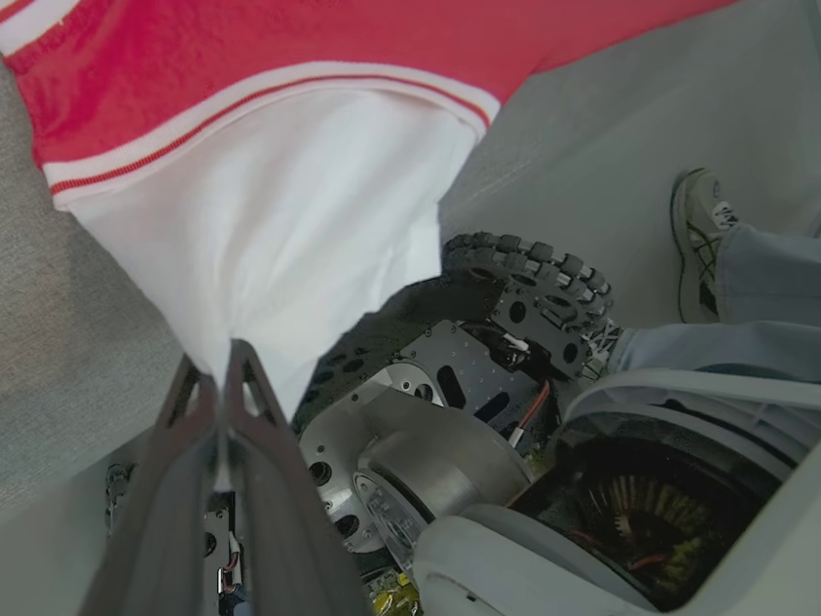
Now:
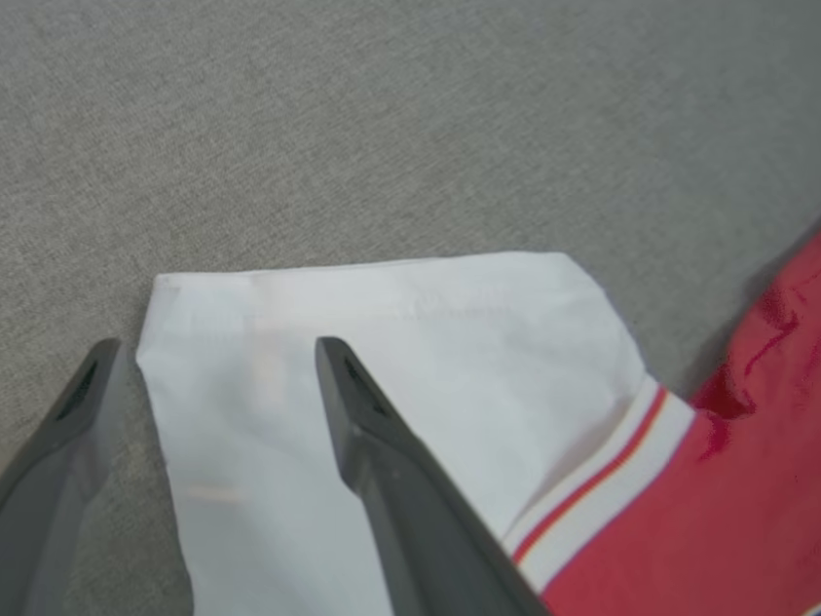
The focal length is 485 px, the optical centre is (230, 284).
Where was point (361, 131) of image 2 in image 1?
out of view
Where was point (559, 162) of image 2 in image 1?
out of view
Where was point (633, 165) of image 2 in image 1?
out of view
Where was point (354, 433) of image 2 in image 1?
on the gripper
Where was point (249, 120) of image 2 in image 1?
out of view
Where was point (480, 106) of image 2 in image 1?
out of view
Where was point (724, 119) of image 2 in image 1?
out of view
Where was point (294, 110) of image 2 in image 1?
out of view
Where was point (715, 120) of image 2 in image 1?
out of view
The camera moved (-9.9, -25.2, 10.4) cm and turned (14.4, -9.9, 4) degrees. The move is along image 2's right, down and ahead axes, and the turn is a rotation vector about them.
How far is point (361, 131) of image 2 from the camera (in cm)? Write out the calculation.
In image 1: out of view, so can't triangulate
Estimated depth ≈ 16.1 cm
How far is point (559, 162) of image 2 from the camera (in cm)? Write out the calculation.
In image 1: out of view, so can't triangulate
Estimated depth ≈ 16.6 cm
